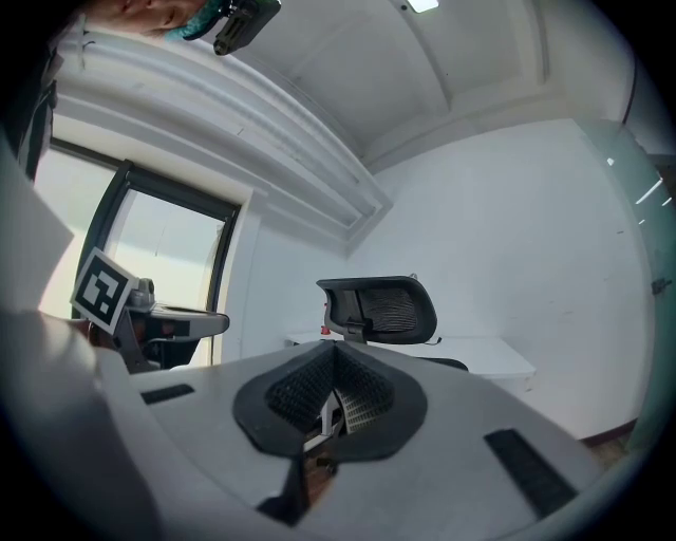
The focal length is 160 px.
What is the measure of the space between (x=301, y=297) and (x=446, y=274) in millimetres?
1045

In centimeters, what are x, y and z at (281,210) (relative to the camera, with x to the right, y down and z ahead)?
(-44.2, -42.2, 114.8)

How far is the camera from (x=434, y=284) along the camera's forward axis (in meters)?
1.014

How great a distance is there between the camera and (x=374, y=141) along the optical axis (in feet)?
6.263

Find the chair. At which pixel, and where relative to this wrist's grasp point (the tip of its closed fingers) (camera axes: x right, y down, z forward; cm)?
(379, 310), offset (10.6, 5.6, 27.0)

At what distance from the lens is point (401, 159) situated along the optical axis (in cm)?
155.1

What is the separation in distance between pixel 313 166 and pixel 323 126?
29.5cm

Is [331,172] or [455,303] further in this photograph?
[331,172]

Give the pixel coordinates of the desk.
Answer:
[488,356]

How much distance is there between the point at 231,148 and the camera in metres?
0.832

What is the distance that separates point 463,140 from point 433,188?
0.641 metres

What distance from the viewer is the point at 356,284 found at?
36.1cm

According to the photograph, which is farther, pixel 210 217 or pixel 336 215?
pixel 336 215

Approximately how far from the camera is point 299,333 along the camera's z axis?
1068mm

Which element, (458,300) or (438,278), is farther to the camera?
(438,278)

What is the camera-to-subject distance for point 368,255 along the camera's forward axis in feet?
4.791

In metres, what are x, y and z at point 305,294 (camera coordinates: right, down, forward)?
(-0.254, 0.216, 1.185)

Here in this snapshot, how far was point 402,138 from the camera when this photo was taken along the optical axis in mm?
1600

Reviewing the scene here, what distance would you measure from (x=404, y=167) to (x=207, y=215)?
71.68 inches
